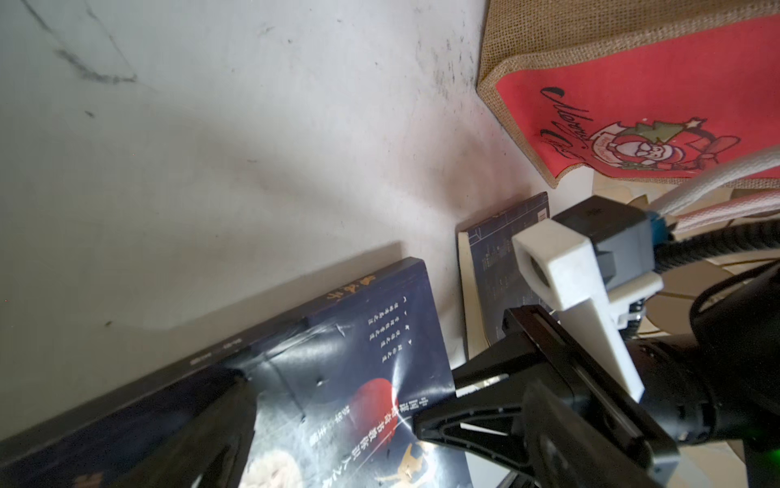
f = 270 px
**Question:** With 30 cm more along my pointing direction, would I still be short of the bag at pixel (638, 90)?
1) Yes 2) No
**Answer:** 2) No

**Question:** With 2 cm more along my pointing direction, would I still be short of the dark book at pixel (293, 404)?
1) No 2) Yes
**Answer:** 1) No

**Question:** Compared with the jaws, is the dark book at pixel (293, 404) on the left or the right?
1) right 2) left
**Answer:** 2) left

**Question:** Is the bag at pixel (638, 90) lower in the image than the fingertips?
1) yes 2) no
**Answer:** 2) no

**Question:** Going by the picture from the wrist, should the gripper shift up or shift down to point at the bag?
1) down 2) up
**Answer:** 2) up

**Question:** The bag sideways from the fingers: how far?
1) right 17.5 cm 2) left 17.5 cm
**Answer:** 1) right 17.5 cm

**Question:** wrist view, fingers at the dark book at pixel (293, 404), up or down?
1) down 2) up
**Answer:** 1) down

